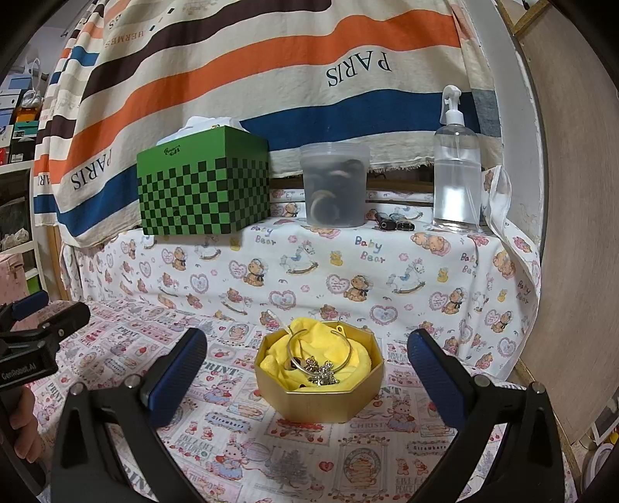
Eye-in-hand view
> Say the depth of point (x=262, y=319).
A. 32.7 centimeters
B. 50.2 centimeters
A. 32.7 centimeters
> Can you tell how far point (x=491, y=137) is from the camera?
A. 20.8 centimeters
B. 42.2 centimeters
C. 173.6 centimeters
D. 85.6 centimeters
A. 20.8 centimeters
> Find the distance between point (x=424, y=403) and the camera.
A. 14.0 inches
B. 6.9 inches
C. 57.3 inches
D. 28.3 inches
B. 6.9 inches
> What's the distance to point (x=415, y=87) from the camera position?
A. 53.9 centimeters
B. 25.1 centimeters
B. 25.1 centimeters
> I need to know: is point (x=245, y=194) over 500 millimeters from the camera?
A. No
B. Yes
A. No
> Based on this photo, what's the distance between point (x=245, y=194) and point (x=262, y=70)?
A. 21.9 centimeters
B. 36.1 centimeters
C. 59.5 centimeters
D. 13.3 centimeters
A. 21.9 centimeters
